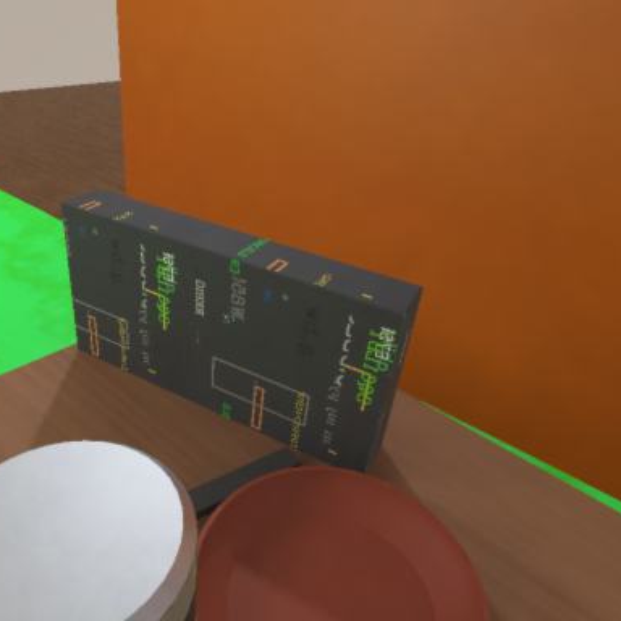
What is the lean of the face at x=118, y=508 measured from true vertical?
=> 90 deg
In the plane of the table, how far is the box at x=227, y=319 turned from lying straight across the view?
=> 25 deg
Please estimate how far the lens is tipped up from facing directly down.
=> 59 deg
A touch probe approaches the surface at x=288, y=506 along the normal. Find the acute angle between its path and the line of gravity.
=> 36 deg
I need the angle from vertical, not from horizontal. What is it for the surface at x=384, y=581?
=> 90 deg
